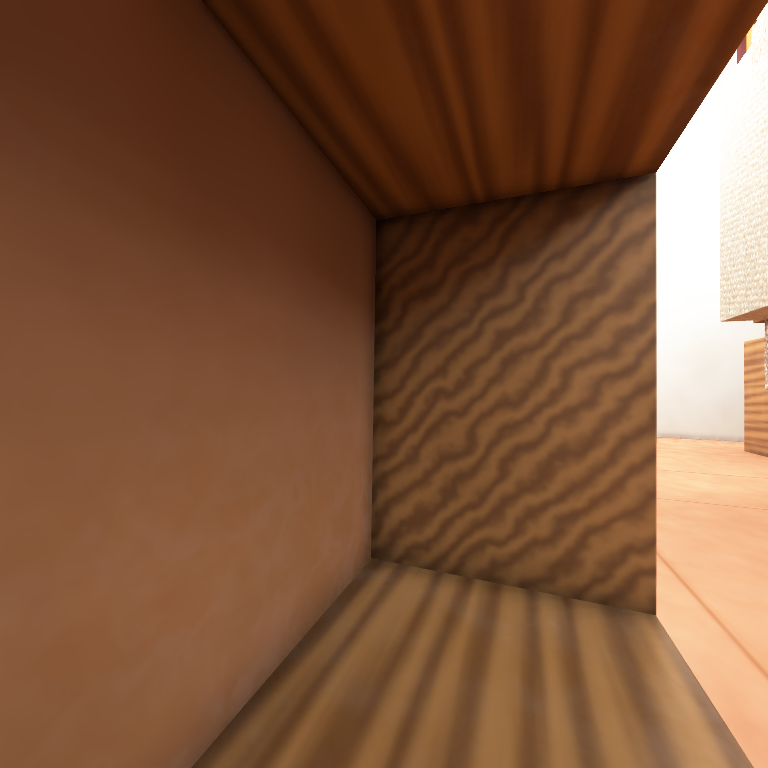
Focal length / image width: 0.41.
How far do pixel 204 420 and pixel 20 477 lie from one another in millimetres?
77

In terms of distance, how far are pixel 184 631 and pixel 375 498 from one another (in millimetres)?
255

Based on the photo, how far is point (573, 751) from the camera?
19.5 cm

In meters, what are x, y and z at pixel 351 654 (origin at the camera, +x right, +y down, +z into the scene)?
(-0.025, 0.207, 0.264)

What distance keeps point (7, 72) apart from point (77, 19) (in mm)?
42

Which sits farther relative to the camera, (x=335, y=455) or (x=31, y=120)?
(x=335, y=455)

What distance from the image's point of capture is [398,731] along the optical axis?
20.5cm

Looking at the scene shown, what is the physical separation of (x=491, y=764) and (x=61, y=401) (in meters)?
0.276

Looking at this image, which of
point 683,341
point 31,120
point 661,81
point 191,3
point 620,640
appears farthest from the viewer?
point 683,341

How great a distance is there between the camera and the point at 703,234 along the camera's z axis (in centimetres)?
204.3

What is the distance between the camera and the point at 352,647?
27.1 cm

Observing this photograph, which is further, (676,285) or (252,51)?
(676,285)

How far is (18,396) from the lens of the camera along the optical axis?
4.66 inches

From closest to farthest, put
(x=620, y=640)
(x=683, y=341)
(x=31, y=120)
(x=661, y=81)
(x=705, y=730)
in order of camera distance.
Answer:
1. (x=31, y=120)
2. (x=705, y=730)
3. (x=661, y=81)
4. (x=620, y=640)
5. (x=683, y=341)

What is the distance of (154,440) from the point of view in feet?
0.536

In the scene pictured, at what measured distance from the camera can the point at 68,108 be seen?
13.1 centimetres

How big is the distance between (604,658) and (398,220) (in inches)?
18.09

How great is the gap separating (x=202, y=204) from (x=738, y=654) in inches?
24.00

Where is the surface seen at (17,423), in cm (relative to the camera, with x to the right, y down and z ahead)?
(-12.6, 1.4, 11.8)

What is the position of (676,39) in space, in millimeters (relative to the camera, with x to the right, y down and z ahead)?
(172, -203, 203)

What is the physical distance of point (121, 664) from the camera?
15.0 centimetres

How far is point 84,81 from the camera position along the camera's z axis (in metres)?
0.136

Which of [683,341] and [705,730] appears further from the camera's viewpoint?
[683,341]
